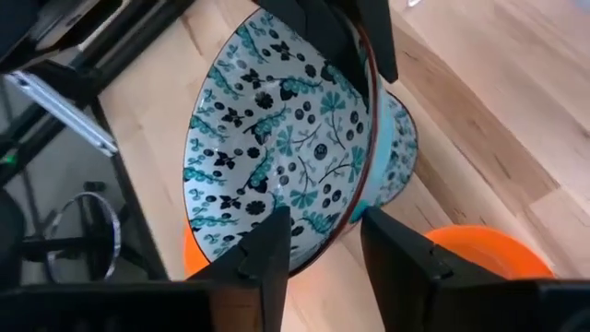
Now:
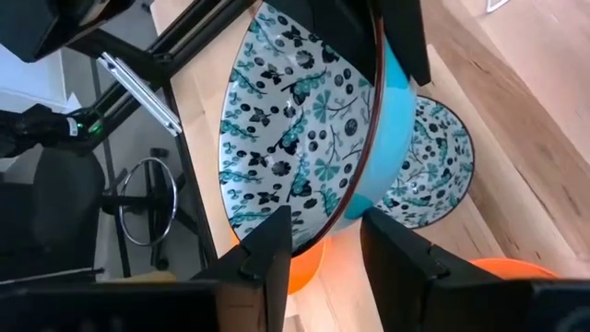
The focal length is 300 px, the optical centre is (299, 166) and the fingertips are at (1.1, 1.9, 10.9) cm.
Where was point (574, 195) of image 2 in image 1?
[503, 160]
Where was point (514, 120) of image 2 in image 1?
[444, 99]
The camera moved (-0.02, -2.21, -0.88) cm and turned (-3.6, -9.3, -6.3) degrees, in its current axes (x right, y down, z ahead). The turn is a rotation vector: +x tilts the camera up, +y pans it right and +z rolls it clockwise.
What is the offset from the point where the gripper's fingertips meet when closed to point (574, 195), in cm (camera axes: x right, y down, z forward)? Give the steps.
Same point in image 1: (503, 160)
Lens distortion: small
Corrected for the turn = (503, 160) rotated by (3.6, 9.3, 6.3) degrees = (584, 167)
Parallax in y = 167 − 195 = -28 px
Pixels from centre = 167 − 166 = 1 px
Depth = (focal length × move down − pixels from centre × move ahead) / parallax = (300 × (-2.21) − 1 × (-0.88)) / (-28) = (-663 − (-0.88)) / (-28) = -662.12 / (-28) = 23.6 cm
Right of the camera ≈ 21.9 cm
Down from the camera ≈ 2.3 cm
From the fingertips = (right, down, depth) − fingertips = (21.9, 2.3, 23.6) − (1.1, 1.9, 10.9) = (20.8, 0.4, 12.7) cm
Between the fingers? no
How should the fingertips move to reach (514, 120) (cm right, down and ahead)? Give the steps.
Same point in image 1: (444, 99)
Lens distortion: small
Corrected for the turn = (444, 99) rotated by (3.6, 9.3, 6.3) degrees = (521, 92)
Parallax in y = 92 − 120 = -28 px
Pixels from centre = 92 − 166 = -74 px
Depth = (focal length × move down − pixels from centre × move ahead) / parallax = (300 × (-2.21) − (-74) × (-0.88)) / (-28) = (-663 − 65.12) / (-28) = -728.12 / (-28) = 26.0 cm
Right of the camera ≈ 18.9 cm
Down from the camera ≈ -4.1 cm
From the fingertips = (right, down, depth) − fingertips = (18.9, -4.1, 26.0) − (1.1, 1.9, 10.9) = (17.8, -6.0, 15.1) cm
Between the fingers? no
